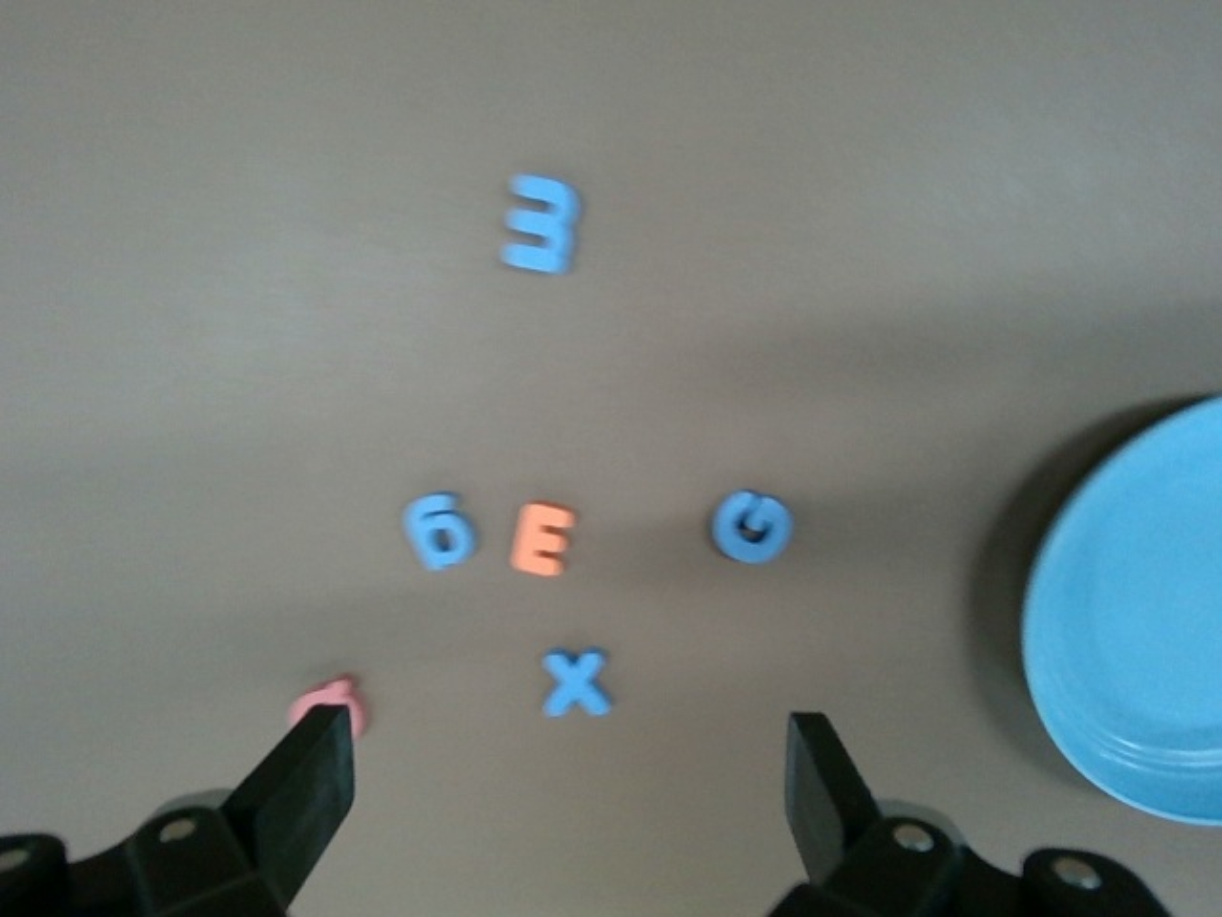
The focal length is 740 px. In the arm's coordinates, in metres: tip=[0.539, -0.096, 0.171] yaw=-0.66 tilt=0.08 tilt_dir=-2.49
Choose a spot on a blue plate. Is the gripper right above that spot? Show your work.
Blue plate: at (1121, 616)
Where the gripper would land: (602, 538)
Gap right in the image ≈ 0.236 m
Gap up in the image ≈ -0.038 m
Image right, in the arm's axes = (cos(yaw), sin(yaw)) = (cos(-0.66), sin(-0.66)) = (0.790, -0.613)
Image up, in the arm's axes = (-sin(yaw), cos(yaw)) = (0.613, 0.790)
Move = gap right × image right + gap up × image up = 0.236 × (0.790, -0.613) + (-0.038) × (0.613, 0.790) = (0.163, -0.175) m
Target = tip + move = (0.539, -0.096) + (0.163, -0.175) = (0.702, -0.271) m
Length of the move = √(0.163² + (-0.175)²) = 0.239 m
Lined up (within 0.02 m)? 0.239 ≥ 0.02, so no
